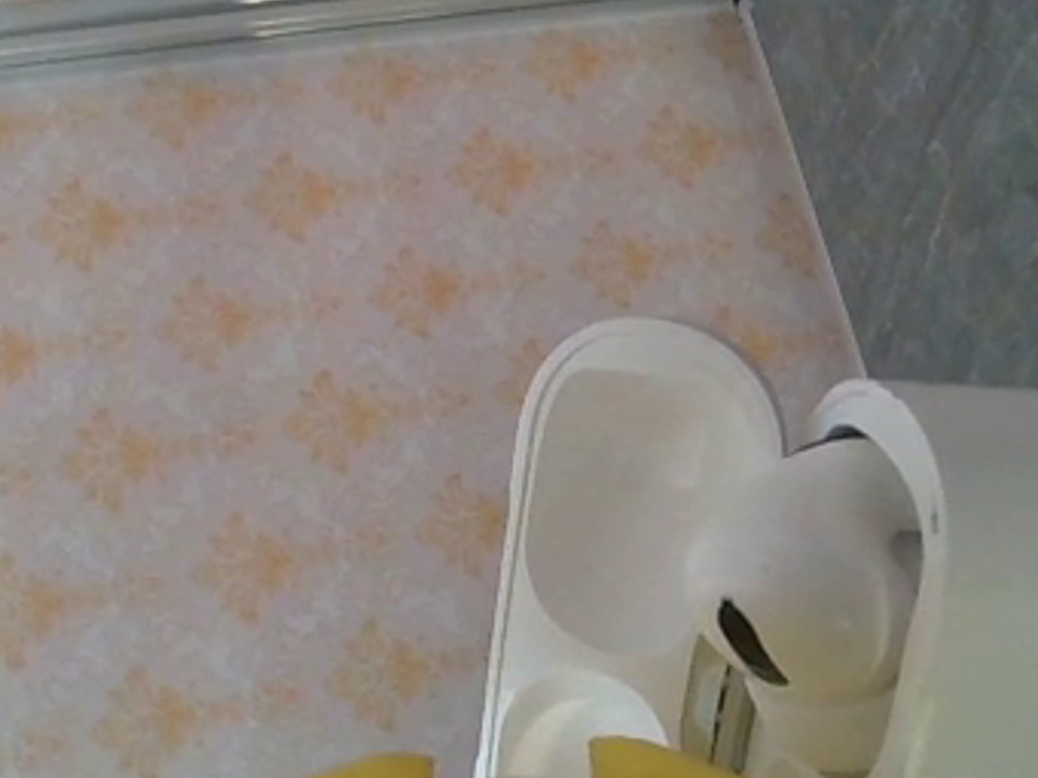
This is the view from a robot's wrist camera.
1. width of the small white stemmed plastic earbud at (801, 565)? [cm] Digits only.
1.4
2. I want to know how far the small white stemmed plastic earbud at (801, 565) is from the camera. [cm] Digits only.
8.0
